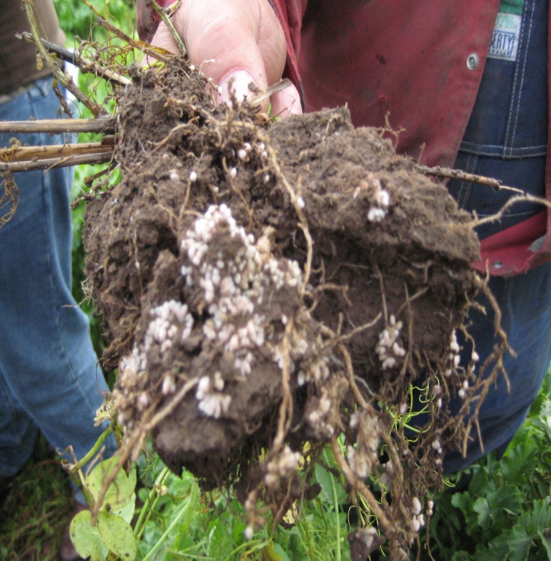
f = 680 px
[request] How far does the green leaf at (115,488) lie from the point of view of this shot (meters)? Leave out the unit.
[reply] 0.415
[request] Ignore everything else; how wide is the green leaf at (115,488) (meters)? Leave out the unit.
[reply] 0.029
